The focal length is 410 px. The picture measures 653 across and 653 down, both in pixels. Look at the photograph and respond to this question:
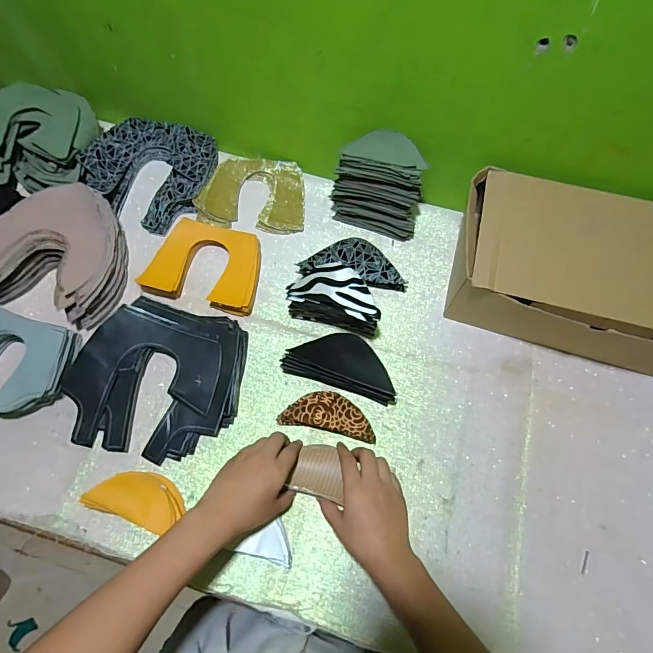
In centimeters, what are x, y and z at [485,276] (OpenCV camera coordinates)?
(19.0, -6.0, 48.6)

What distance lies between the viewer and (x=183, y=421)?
50.2 cm

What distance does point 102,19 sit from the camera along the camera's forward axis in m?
0.545

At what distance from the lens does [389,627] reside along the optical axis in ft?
1.432

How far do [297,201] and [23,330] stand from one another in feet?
1.368

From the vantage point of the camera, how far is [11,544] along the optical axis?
1.056m

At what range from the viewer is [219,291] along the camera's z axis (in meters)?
0.565

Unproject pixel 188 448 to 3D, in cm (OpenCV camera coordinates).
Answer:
(-16.9, 15.0, 50.1)

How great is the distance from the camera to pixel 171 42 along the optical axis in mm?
556

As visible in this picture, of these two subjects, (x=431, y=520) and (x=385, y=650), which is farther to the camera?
(x=431, y=520)

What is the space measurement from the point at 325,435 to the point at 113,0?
2.029 feet

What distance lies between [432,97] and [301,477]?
1.642 feet

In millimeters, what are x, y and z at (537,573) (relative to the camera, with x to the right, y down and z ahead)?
(243, 283, 469)

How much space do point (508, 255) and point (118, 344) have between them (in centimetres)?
50.3

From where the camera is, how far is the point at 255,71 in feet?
1.819

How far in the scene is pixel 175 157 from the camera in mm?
642

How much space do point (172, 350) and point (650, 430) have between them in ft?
2.052

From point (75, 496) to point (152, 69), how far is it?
0.591 m

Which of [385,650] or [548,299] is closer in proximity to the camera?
[385,650]

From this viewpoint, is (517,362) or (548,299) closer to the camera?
(548,299)

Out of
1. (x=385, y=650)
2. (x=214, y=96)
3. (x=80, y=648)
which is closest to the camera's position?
(x=80, y=648)

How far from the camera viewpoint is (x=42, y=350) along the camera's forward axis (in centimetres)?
50.5

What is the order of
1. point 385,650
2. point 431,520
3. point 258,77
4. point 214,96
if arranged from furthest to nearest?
point 214,96
point 258,77
point 431,520
point 385,650
